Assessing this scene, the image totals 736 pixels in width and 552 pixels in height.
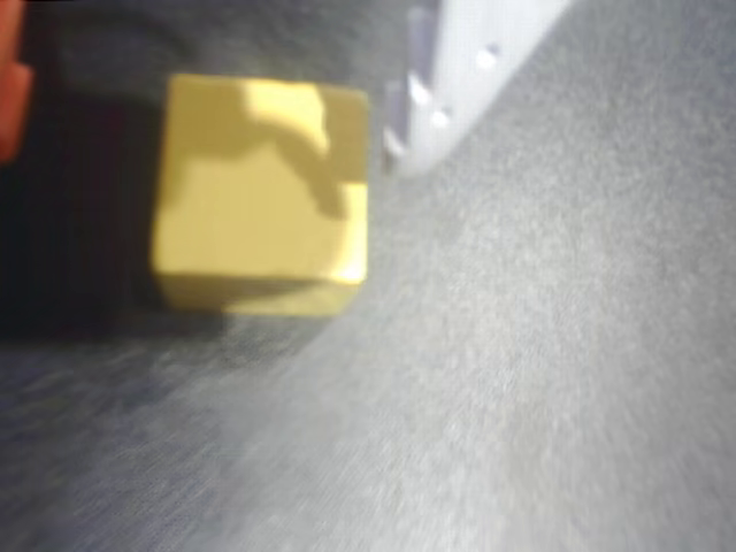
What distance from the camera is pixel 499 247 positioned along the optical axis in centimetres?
9.0

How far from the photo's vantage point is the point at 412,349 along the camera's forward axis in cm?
8.5

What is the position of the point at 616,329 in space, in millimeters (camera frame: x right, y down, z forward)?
(27, 7, 91)

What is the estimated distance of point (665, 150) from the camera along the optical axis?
9.9 cm

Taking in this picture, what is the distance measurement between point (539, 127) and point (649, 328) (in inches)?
1.13

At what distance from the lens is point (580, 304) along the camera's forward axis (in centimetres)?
9.1

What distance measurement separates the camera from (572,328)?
90 millimetres

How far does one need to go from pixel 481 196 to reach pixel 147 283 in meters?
0.040

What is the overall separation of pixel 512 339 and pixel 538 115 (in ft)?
0.097

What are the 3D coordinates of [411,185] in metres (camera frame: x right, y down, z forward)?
(0.002, -0.010, 0.090)

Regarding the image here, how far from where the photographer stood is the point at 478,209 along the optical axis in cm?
9.1

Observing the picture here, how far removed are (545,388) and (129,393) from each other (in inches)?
1.82

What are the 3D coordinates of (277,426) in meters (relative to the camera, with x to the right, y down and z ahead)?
(-0.012, 0.016, 0.080)

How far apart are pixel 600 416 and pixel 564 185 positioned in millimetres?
29

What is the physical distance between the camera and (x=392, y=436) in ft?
0.269

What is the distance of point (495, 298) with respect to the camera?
8.9 cm

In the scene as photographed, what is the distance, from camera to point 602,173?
0.314 ft
